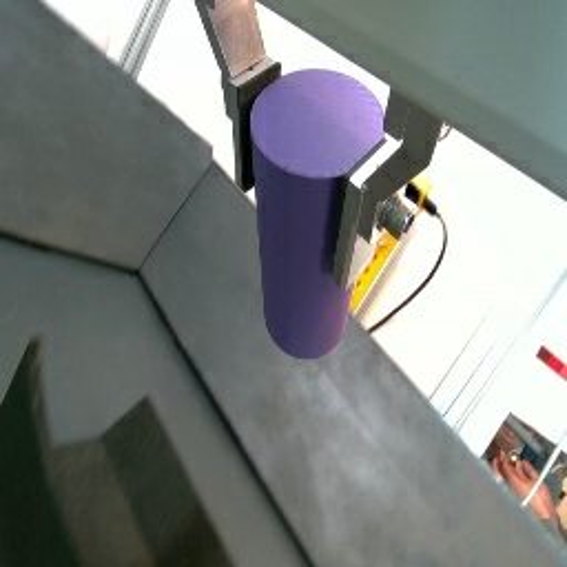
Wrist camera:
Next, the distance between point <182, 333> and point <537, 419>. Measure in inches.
18.6 inches.
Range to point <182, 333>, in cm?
43.3 centimeters.
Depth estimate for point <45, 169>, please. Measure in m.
0.378 meters.
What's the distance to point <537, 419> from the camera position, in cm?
45.5 centimeters.
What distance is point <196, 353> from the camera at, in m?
0.420 meters.
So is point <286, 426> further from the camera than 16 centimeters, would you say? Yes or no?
Yes.
